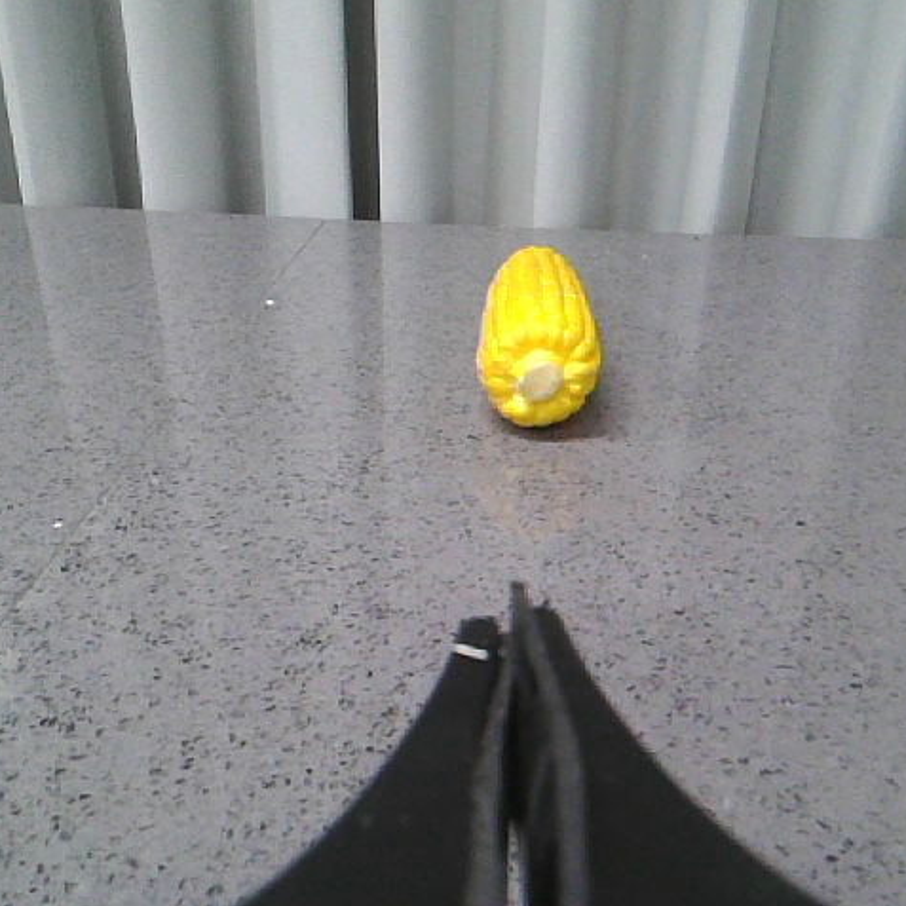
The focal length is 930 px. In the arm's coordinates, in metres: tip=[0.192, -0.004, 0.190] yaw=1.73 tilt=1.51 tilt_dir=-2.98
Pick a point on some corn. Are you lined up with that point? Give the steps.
Corn: at (540, 339)
Going straight down, the gripper lands: below the image
Gap right in the image ≈ 0.011 m
Gap up in the image ≈ 0.243 m
Image right, in the arm's axes = (cos(yaw), sin(yaw)) = (cos(1.73), sin(1.73)) = (-0.159, 0.987)
Image up, in the arm's axes = (-sin(yaw), cos(yaw)) = (-0.987, -0.159)
Move = gap right × image right + gap up × image up = 0.011 × (-0.159, 0.987) + 0.243 × (-0.987, -0.159) = (-0.242, -0.028) m
Goal = tip + move = (0.192, -0.004) + (-0.242, -0.028) = (-0.050, -0.032) m
Length of the move = √((-0.242)² + (-0.028)²) = 0.244 m
Lined up (within 0.02 m)? 0.244 ≥ 0.02, so no
